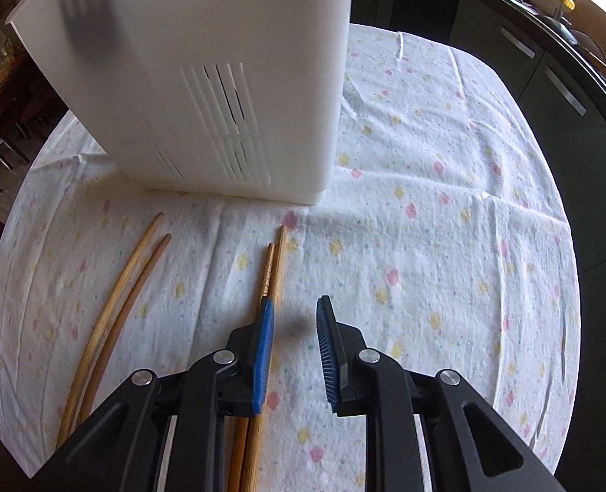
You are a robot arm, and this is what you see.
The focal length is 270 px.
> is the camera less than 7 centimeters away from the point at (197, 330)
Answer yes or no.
No.
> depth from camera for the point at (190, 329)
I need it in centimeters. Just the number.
13.3
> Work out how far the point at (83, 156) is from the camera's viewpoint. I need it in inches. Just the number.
7.5
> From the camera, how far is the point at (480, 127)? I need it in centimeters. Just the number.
18.7
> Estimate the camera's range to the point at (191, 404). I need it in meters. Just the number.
0.059
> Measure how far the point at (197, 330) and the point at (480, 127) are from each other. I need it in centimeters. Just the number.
27.4
